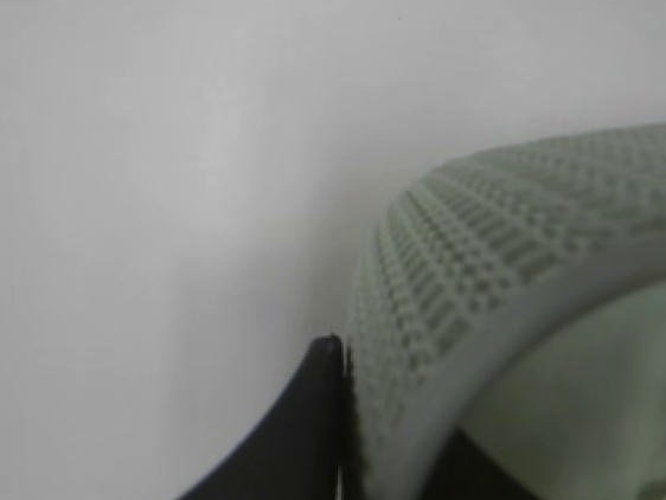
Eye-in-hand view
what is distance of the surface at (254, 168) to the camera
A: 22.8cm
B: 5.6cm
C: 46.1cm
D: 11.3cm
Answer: A
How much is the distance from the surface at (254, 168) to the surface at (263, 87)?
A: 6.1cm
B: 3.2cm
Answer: B
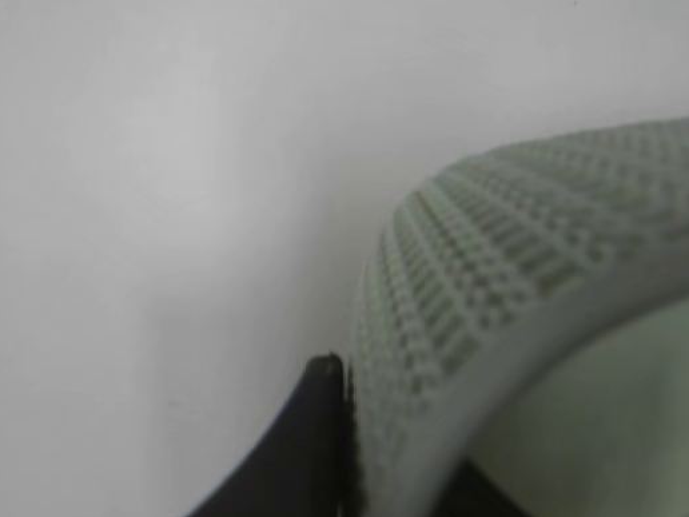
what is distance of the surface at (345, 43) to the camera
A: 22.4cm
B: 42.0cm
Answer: A
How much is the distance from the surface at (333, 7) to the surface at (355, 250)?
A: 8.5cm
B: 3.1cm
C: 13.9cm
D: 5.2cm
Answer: A
